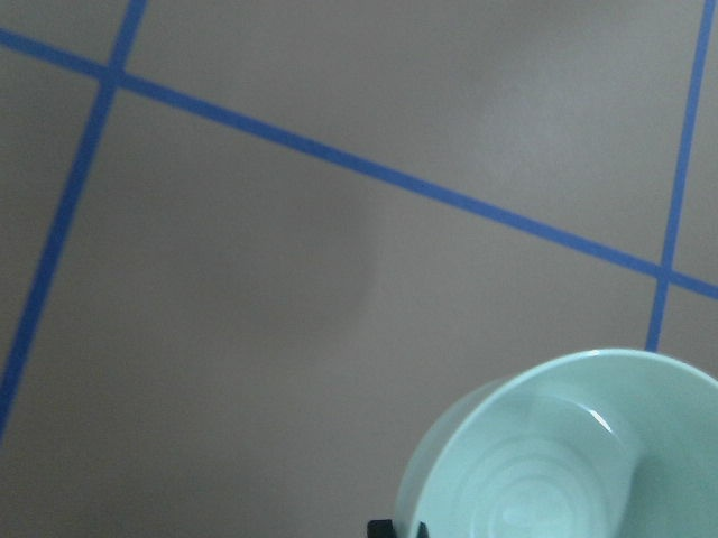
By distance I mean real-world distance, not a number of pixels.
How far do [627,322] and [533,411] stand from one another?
0.212 metres

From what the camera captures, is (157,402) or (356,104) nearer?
(157,402)

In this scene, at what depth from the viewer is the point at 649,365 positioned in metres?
0.181

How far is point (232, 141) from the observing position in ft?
1.077

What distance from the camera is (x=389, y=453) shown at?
13.05 inches

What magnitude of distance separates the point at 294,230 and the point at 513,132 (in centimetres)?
17.0

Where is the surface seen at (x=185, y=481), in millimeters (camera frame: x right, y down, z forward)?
(-102, 123, 306)

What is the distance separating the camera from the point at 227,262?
32.2 cm

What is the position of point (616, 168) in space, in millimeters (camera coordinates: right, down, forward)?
(188, -76, 382)

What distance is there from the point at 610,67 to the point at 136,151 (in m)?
0.340

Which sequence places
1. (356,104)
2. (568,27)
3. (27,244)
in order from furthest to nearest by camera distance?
(568,27) > (356,104) > (27,244)

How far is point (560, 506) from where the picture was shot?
8.10 inches

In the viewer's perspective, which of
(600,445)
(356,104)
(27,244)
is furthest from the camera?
(356,104)

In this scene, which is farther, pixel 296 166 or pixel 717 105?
pixel 717 105

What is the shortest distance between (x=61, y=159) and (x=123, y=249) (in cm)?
6.4

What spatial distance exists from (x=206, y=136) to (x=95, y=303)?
0.121 metres

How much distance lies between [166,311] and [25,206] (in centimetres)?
10.0

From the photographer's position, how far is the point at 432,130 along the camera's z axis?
355 mm

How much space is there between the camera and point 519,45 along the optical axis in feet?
1.227

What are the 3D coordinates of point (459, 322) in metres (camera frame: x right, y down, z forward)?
(0.067, 0.033, 0.348)

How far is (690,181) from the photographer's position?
396 mm

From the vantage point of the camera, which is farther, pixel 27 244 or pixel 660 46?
pixel 660 46

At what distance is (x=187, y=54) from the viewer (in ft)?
1.073
